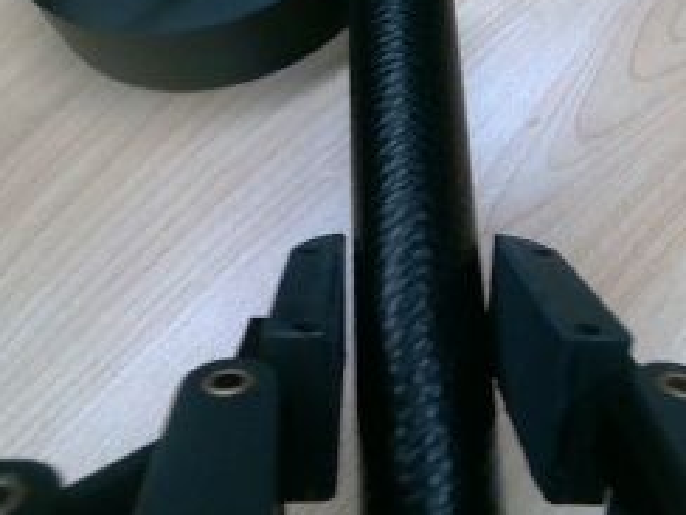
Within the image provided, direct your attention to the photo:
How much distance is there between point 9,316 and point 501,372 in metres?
0.17

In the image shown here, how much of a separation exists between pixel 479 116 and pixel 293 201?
0.07 m

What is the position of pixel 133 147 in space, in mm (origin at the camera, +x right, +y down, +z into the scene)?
(-75, -40, 221)

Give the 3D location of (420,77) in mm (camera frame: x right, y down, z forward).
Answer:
(15, -35, 116)

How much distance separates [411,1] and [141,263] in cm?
12.4

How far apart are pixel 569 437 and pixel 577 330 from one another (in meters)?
0.01

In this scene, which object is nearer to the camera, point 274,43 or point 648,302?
point 648,302

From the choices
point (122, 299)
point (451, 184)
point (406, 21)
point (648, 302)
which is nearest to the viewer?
point (451, 184)

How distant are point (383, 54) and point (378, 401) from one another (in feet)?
0.23

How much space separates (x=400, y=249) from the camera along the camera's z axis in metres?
0.10

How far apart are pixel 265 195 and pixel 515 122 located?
0.285 ft

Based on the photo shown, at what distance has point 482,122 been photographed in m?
0.20

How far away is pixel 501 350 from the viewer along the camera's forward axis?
9.3 centimetres

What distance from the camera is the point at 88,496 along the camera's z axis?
0.214 ft

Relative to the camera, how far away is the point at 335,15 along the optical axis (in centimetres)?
21.7

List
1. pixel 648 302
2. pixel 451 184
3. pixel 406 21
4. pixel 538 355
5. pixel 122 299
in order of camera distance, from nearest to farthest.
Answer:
pixel 538 355
pixel 451 184
pixel 406 21
pixel 648 302
pixel 122 299

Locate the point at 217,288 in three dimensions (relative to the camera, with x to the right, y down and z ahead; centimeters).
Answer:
(-4.0, 1.0, 19.5)

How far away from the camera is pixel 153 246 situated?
0.20m

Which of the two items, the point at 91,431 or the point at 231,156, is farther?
the point at 231,156

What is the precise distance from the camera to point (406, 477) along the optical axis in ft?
0.27

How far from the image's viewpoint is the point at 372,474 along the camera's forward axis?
8.6cm

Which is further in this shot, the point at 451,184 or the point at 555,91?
the point at 555,91

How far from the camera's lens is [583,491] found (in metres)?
0.08
